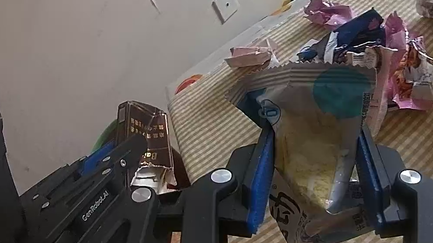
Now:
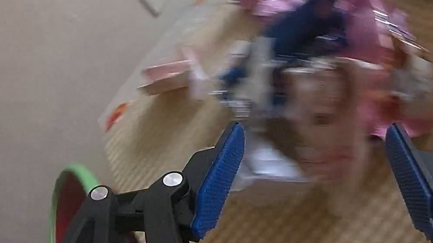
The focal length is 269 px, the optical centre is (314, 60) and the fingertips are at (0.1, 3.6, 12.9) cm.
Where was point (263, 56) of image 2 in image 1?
[331, 43]
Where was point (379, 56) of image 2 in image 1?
[404, 55]
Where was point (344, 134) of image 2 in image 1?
[375, 92]
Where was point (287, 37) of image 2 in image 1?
[348, 35]
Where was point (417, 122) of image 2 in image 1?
[420, 101]
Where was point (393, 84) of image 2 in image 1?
[409, 76]
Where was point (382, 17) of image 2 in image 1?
[409, 37]
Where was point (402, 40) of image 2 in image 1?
[419, 51]
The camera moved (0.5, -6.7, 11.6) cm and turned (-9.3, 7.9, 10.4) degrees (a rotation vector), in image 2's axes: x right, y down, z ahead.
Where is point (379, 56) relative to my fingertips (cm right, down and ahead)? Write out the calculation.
In image 1: (404, 55)
Lens distortion: small
With the camera's turn undone = (404, 55) rotated by (9.3, -7.9, -10.4) degrees = (360, -1)
Shift in y = -1 - 56 = -57 px
Pixels from centre = -1 - 60 = -61 px
Depth = (focal length · move down - pixels from centre · move ahead) / shift = (269 · (-6.7) - (-61) · 11.6) / (-57) = (-1802.3 - (-707.6)) / (-57) = -1094.7 / (-57) = 19.2 cm
Right of the camera = (x - centre x) · depth / focal length = (379 - 314) · 19.2 / 269 = 4.6 cm
Down from the camera = (y - centre y) · depth / focal length = (56 - 60) · 19.2 / 269 = -0.3 cm
From the fingertips = (right, down, depth) - fingertips = (4.6, -0.3, 19.2) - (0.1, 3.6, 12.9) = (4.5, -3.9, 6.3) cm
Would closing now pinch that exact spot? no
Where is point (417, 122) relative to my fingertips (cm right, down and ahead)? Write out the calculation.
In image 1: (420, 101)
Lens distortion: noticeable, but triangulation still works here
With the camera's turn undone = (420, 101) rotated by (9.3, -7.9, -10.4) degrees = (380, 41)
Shift in y = 41 - 122 = -81 px
Pixels from centre = 41 - 60 = -19 px
Depth = (focal length · move down - pixels from centre · move ahead) / shift = (269 · (-6.7) - (-19) · 11.6) / (-81) = (-1802.3 - (-220.4)) / (-81) = -1581.9 / (-81) = 19.5 cm
Right of the camera ≈ 8.0 cm
Down from the camera ≈ 4.8 cm
From the fingertips = (right, down, depth) - fingertips = (8.0, 4.8, 19.5) - (0.1, 3.6, 12.9) = (7.9, 1.2, 6.6) cm
Would closing now pinch that exact spot? no
